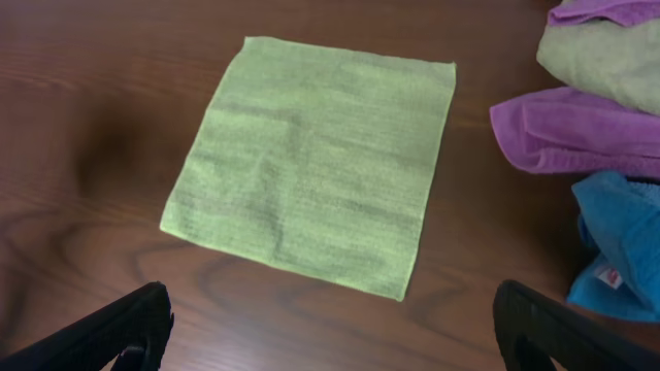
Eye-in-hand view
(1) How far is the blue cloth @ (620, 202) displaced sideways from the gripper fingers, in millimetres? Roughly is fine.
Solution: right: 244 millimeters
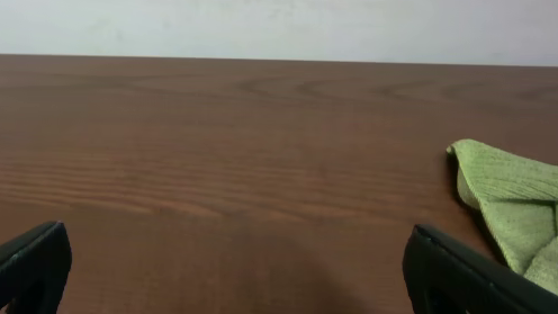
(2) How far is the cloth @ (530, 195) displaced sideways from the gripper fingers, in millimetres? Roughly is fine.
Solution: right: 275 millimeters
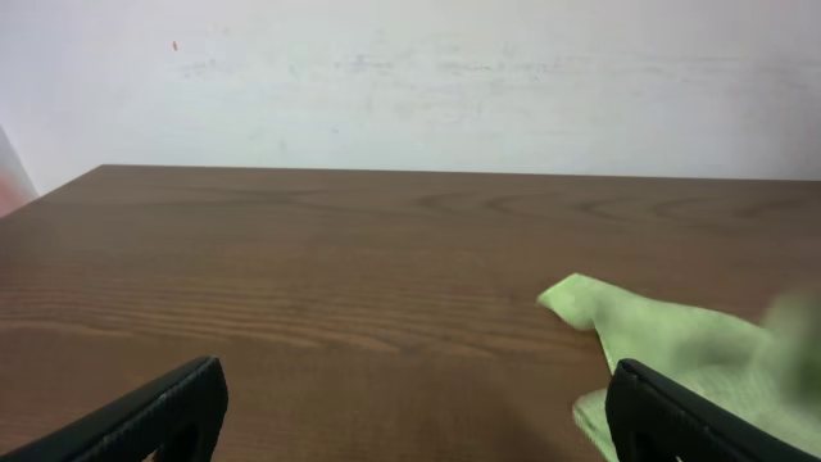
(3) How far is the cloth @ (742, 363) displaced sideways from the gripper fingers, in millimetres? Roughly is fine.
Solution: right: 246 millimeters
